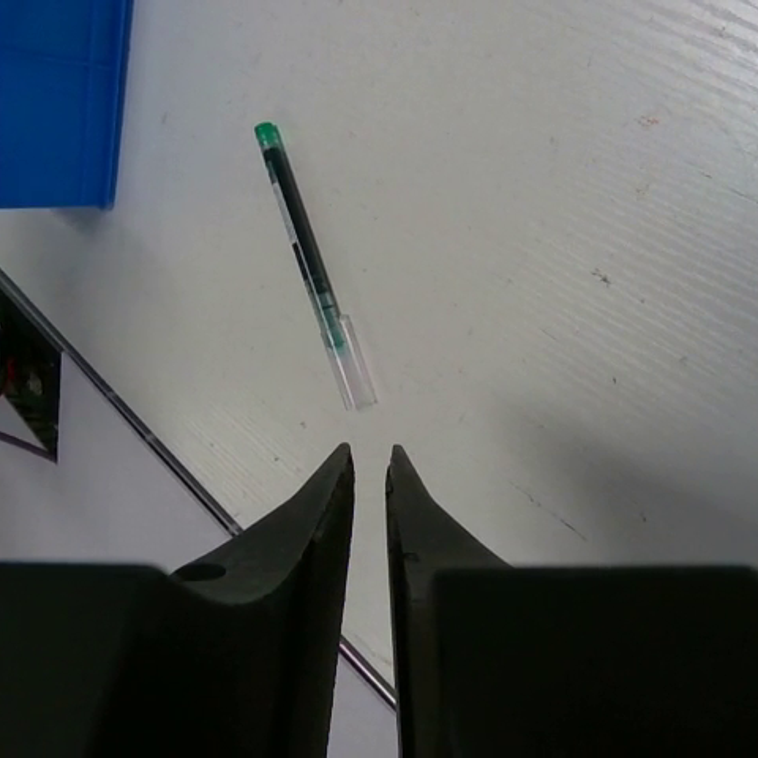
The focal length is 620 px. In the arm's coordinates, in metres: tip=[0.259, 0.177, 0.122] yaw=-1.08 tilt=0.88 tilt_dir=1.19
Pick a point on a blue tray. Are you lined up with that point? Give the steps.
Blue tray: pixel (5, 86)
Spot straight below the gripper: (561, 374)
Gap right in the picture ≈ -0.280 m
Gap up in the picture ≈ 0.123 m
Picture right, in the arm's axes = (cos(yaw), sin(yaw)) = (cos(-1.08), sin(-1.08)) = (0.471, -0.882)
Picture up, in the arm's axes = (-sin(yaw), cos(yaw)) = (0.882, 0.471)
Move = gap right × picture right + gap up × picture up = -0.280 × (0.471, -0.882) + 0.123 × (0.882, 0.471) = (-0.023, 0.305) m
Target = tip + move = (0.259, 0.177) + (-0.023, 0.305) = (0.236, 0.482) m
Distance to move = √((-0.023)² + 0.305²) = 0.306 m
Lined up (within 0.02 m)? 0.306 ≥ 0.02, so no
